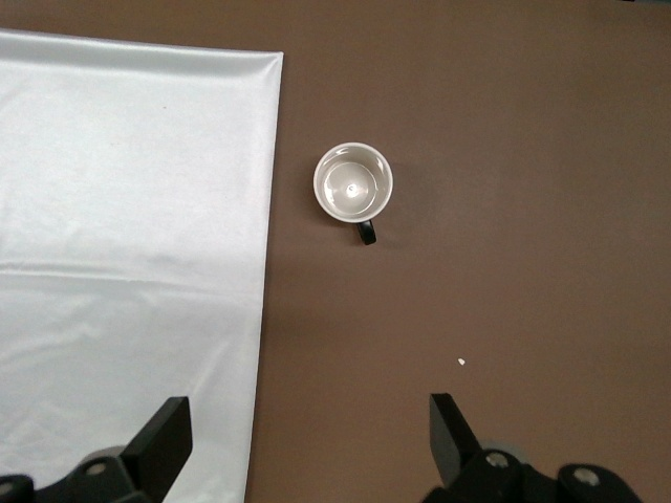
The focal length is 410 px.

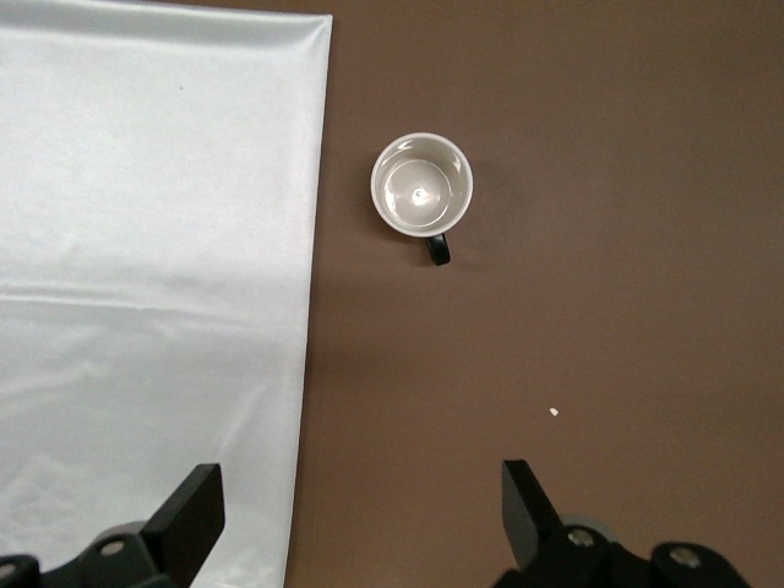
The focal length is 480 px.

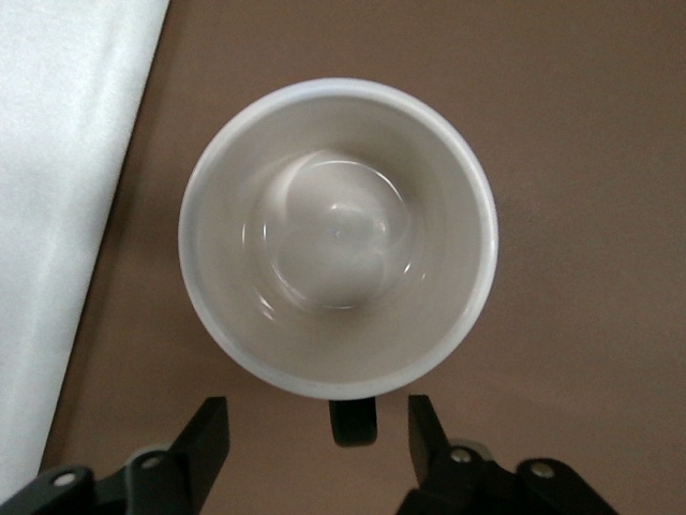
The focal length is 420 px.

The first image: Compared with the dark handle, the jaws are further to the left in the image.
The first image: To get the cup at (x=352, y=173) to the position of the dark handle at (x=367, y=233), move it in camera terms 1.9 cm to the right, 8.3 cm down and 1.2 cm back.
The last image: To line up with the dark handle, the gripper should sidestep right.
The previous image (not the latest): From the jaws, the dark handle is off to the right as seen in the photo.
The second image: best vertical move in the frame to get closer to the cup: up
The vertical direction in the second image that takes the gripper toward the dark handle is up.
